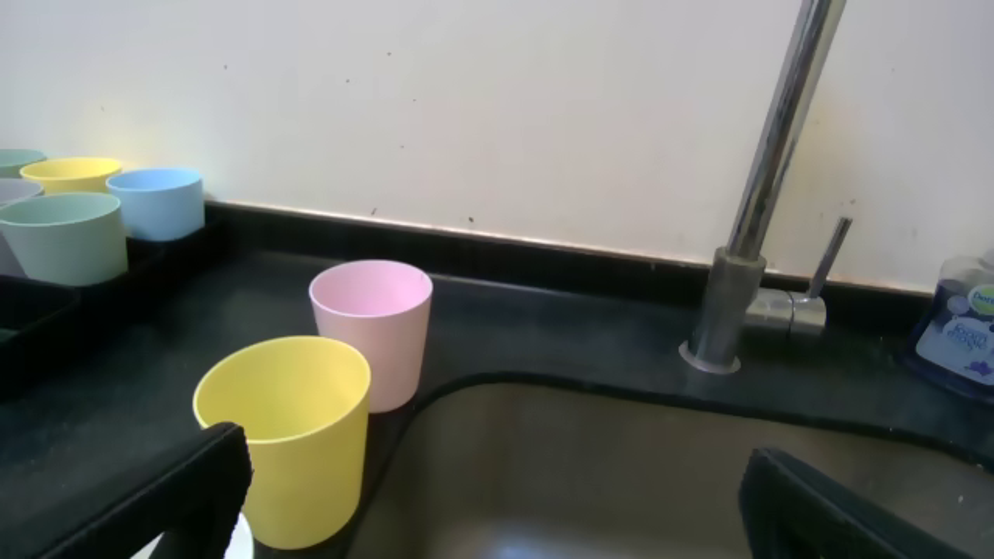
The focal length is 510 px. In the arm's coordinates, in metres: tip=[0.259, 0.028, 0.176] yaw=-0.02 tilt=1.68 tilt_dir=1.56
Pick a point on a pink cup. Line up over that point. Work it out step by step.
Pink cup: pixel (373, 329)
Spot straight below the gripper: below the image
Offset right in the image ~ -0.076 m
Offset up in the image ~ 0.158 m
Image right, in the arm's axes = (cos(yaw), sin(yaw)) = (cos(-0.02), sin(-0.02)) = (1.000, -0.020)
Image up, in the arm's axes = (-sin(yaw), cos(yaw)) = (0.020, 1.000)
Move = offset right * image right + offset up * image up = -0.076 * (1.000, -0.020) + 0.158 * (0.020, 1.000) = (-0.073, 0.160) m
Goal = tip + move = (0.259, 0.028) + (-0.073, 0.160) = (0.186, 0.188) m
Length of the move = sqrt((-0.073)**2 + 0.160**2) = 0.176 m
Already lined up (within 0.02 m)? 0.176 >= 0.02, so no
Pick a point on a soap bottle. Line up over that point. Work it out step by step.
Soap bottle: pixel (963, 334)
Spot straight below the gripper: below the image
Offset right in the image ~ 0.321 m
Offset up in the image ~ 0.249 m
Image right, in the arm's axes = (cos(yaw), sin(yaw)) = (cos(-0.02), sin(-0.02)) = (1.000, -0.020)
Image up, in the arm's axes = (-sin(yaw), cos(yaw)) = (0.020, 1.000)
Move = offset right * image right + offset up * image up = 0.321 * (1.000, -0.020) + 0.249 * (0.020, 1.000) = (0.326, 0.243) m
Goal = tip + move = (0.259, 0.028) + (0.326, 0.243) = (0.585, 0.271) m
Length of the move = sqrt(0.326**2 + 0.243**2) = 0.407 m
Already lined up (within 0.02 m)? 0.407 >= 0.02, so no
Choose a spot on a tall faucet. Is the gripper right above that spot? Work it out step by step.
Tall faucet: pixel (761, 202)
Spot straight below the gripper: below the image
Offset right in the image ~ 0.159 m
Offset up in the image ~ 0.259 m
Image right, in the arm's axes = (cos(yaw), sin(yaw)) = (cos(-0.02), sin(-0.02)) = (1.000, -0.020)
Image up, in the arm's axes = (-sin(yaw), cos(yaw)) = (0.020, 1.000)
Move = offset right * image right + offset up * image up = 0.159 * (1.000, -0.020) + 0.259 * (0.020, 1.000) = (0.164, 0.256) m
Goal = tip + move = (0.259, 0.028) + (0.164, 0.256) = (0.423, 0.284) m
Length of the move = sqrt(0.164**2 + 0.256**2) = 0.304 m
Lined up (within 0.02 m)? 0.304 >= 0.02, so no
